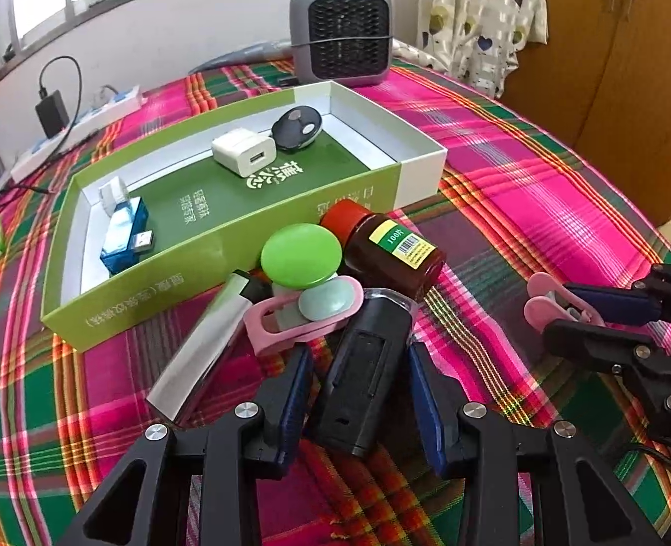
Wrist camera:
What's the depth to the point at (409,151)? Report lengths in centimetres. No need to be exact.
The camera is 19 centimetres from the point at (409,151).

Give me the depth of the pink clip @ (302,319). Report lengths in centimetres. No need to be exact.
Looks like 12 centimetres.

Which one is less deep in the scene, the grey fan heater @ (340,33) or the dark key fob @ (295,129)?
The dark key fob is nearer.

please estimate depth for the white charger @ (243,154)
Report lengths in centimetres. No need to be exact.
Maybe 19 centimetres.

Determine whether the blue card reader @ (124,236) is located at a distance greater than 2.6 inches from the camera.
yes

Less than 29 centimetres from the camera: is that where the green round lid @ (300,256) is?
yes

